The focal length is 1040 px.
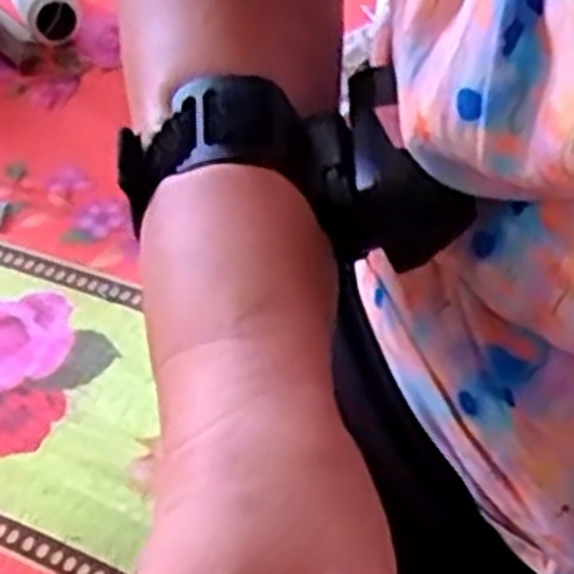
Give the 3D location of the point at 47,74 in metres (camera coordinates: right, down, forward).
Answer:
(-0.232, -0.204, 1.008)

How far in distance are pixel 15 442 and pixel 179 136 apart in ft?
1.580

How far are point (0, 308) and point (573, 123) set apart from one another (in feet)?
2.180

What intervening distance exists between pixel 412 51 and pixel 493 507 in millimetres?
171

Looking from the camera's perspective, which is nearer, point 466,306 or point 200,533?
point 200,533

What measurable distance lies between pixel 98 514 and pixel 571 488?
0.445 meters

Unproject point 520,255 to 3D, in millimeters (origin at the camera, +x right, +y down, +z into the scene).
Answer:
(68, -9, 309)

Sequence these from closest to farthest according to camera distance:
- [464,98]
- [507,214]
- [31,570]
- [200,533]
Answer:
[200,533] → [464,98] → [507,214] → [31,570]

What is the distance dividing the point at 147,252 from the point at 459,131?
94 millimetres

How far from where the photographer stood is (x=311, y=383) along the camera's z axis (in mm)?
251

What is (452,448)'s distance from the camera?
14.54 inches

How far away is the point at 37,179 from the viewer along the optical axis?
924 millimetres

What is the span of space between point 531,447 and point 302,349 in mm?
107

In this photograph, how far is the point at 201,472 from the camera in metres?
0.239

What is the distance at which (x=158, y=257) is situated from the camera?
29.2cm

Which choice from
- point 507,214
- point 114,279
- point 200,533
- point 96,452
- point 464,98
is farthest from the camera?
point 114,279

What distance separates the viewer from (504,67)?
246 millimetres

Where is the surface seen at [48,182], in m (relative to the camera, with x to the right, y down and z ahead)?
(-0.212, -0.092, 0.921)

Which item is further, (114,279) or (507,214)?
(114,279)

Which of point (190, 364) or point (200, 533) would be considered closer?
point (200, 533)

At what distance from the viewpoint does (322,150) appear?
1.054 feet

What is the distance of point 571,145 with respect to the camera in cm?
23.7

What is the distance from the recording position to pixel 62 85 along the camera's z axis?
3.272 feet
